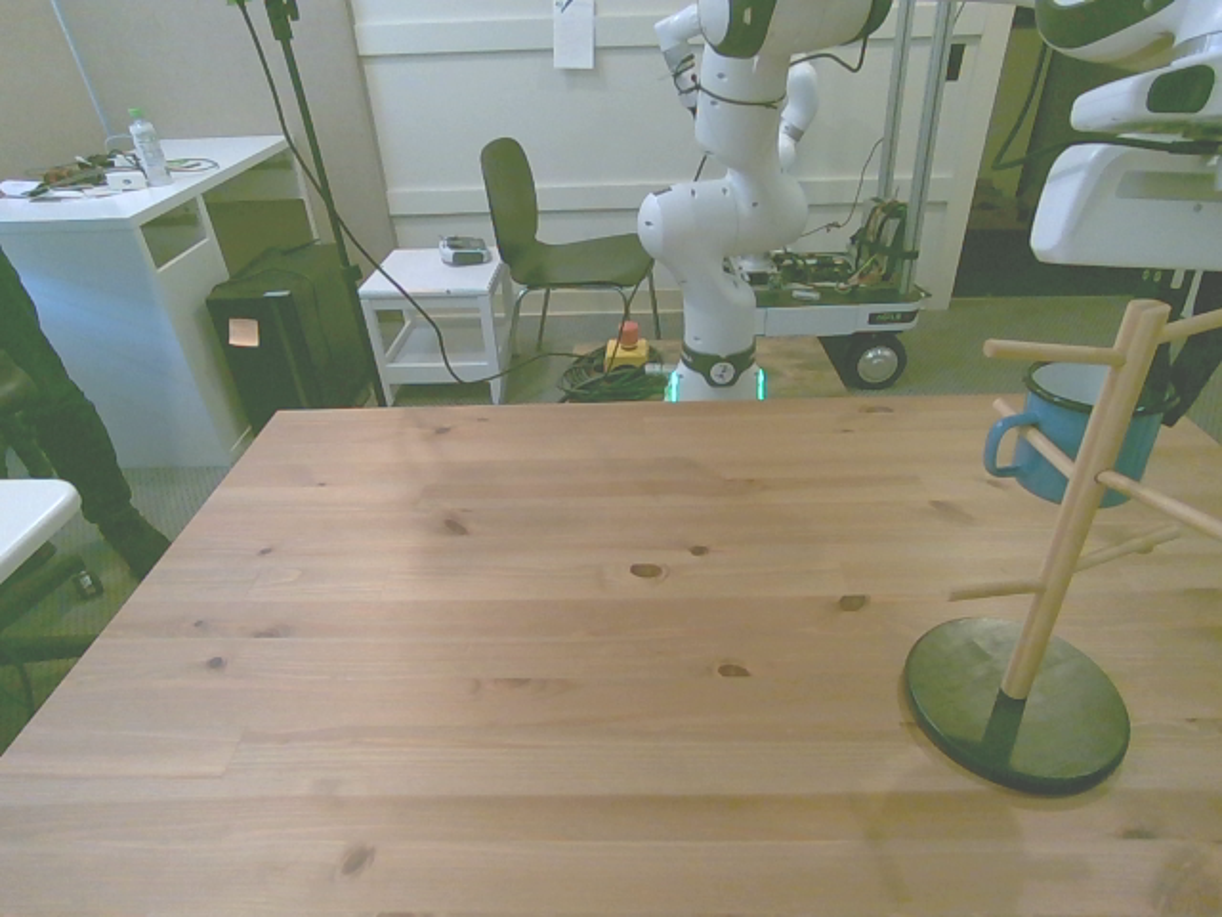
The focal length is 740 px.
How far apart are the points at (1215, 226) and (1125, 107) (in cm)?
9.4
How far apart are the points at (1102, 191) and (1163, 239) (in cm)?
4.8
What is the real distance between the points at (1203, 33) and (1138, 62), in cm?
9.0
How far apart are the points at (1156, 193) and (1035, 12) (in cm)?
16.3
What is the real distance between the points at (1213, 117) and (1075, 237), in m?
0.084
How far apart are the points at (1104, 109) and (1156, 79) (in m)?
0.026
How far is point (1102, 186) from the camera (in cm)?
43.3
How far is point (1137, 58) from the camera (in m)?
0.489
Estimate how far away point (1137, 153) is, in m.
0.426
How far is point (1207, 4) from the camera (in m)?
0.413
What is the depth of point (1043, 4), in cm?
48.5
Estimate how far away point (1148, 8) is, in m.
0.435
